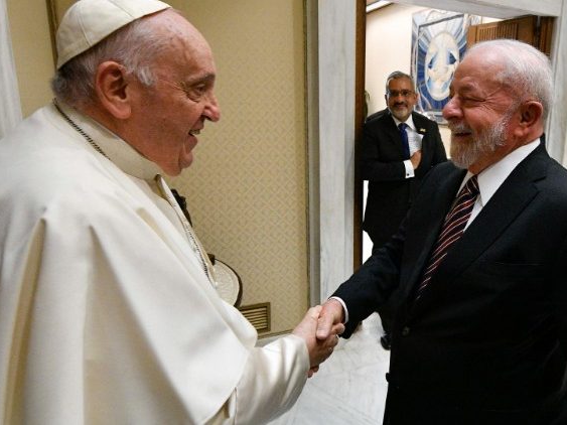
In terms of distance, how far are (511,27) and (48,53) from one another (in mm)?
3833

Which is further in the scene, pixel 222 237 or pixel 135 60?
pixel 222 237

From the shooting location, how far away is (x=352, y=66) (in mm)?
2860

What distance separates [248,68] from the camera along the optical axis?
2662 millimetres

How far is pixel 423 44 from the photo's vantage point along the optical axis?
7856 mm

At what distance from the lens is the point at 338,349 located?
329cm

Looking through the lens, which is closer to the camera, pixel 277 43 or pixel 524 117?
pixel 524 117

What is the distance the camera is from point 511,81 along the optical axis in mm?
1168

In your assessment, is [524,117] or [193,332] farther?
[524,117]

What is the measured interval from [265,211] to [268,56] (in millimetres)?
972

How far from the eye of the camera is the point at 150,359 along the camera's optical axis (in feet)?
2.57

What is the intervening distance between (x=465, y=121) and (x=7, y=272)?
115cm

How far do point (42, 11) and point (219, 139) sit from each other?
42.1 inches

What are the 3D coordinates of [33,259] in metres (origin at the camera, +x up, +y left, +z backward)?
(-0.08, 0.41, -0.74)

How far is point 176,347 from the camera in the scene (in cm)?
81

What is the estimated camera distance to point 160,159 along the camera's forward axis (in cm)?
105

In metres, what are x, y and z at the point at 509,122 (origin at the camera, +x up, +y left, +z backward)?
(0.24, -0.61, -1.17)

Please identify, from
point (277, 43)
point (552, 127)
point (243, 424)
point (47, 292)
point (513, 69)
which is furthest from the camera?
point (552, 127)

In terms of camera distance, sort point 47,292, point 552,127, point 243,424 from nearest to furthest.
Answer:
point 47,292
point 243,424
point 552,127

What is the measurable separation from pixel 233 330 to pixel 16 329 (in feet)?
1.37

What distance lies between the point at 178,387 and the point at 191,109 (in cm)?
60

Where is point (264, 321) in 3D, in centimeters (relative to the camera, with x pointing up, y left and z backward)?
(-77, 13, -311)

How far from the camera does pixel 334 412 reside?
2.62 meters
